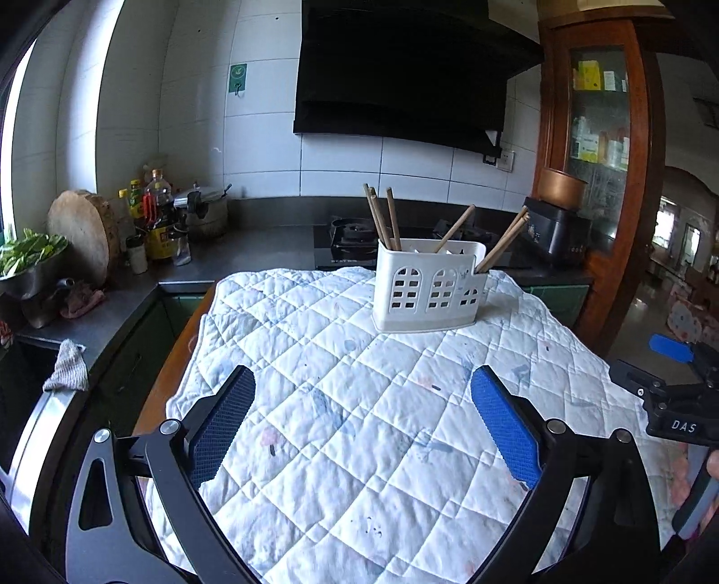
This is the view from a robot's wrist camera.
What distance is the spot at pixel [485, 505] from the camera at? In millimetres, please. Approximately 192 millimetres
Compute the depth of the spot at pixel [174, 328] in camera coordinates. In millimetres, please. Approximately 664 millimetres
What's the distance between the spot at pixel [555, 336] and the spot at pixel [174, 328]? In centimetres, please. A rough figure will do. Approximately 96 centimetres
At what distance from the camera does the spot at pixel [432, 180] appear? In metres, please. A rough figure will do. Approximately 1.14 metres
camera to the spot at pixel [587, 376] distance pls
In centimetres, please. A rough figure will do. Approximately 35 centimetres
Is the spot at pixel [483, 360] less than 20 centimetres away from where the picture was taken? No
